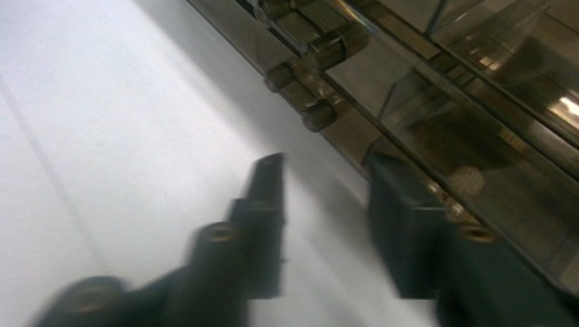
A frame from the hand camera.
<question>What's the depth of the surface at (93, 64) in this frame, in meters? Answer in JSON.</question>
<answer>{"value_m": 0.163}</answer>
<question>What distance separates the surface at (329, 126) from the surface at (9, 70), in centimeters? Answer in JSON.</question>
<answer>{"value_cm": 15.5}</answer>
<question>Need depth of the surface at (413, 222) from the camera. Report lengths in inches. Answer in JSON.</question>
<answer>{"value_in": 2.8}</answer>
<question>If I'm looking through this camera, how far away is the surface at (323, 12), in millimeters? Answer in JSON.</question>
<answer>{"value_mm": 98}</answer>
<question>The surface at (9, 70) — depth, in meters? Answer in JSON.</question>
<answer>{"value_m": 0.160}</answer>
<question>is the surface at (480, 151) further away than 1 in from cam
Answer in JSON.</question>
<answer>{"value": true}</answer>
